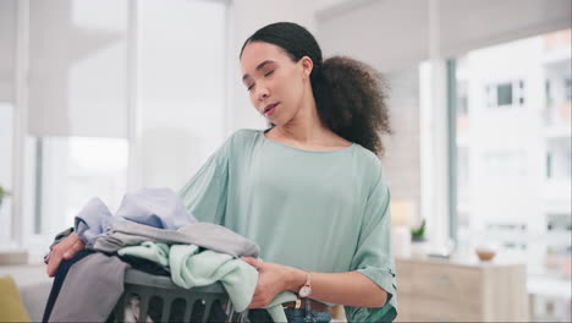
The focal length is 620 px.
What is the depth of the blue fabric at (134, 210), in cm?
91.4
